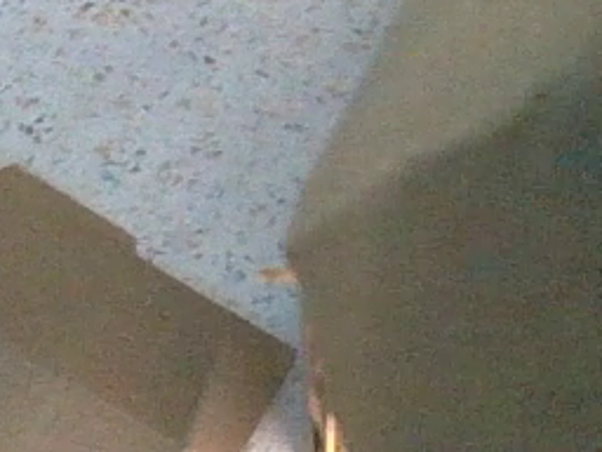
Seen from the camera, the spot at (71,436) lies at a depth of 202 millimetres.
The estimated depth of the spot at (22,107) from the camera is 235 millimetres.
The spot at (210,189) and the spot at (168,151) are 15 millimetres apart.
